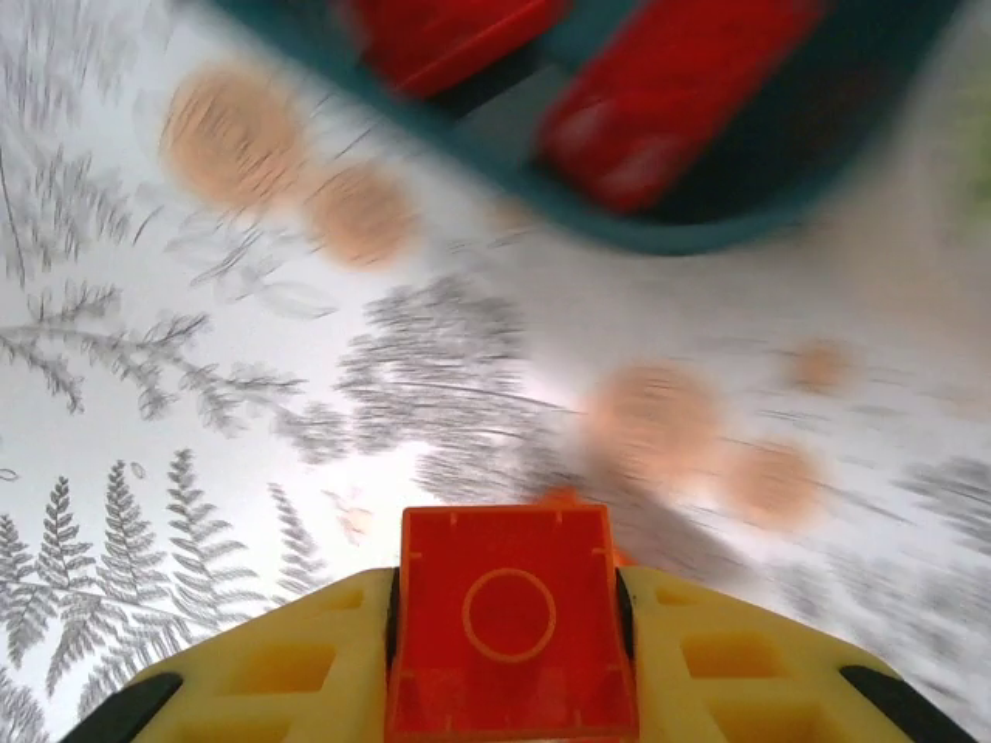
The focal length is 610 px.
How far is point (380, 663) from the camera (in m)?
0.071
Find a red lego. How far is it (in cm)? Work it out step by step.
Position in the image: (511, 653)
Edges: (398, 624), (620, 621)
Size in the image = √((620 - 398)² + (624 - 621)²) = 222 px
True size ≈ 3.0 cm
Depth = focal length · true size / size in the image = 610 · 3.0 / 222 = 8.2 cm
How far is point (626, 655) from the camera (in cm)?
7.9
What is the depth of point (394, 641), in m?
0.079
